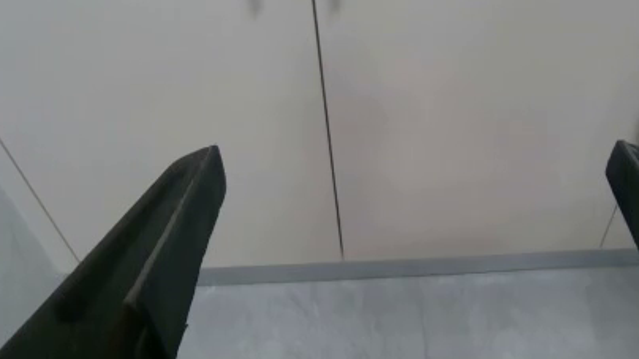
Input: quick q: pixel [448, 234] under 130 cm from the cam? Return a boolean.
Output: True
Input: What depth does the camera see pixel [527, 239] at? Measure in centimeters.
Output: 76.0
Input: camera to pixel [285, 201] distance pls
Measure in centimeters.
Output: 71.7
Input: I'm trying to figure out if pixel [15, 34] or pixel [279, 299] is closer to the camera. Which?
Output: pixel [15, 34]
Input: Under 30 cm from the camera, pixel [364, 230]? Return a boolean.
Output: False
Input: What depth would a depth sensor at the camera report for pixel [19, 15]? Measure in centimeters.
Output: 54.6
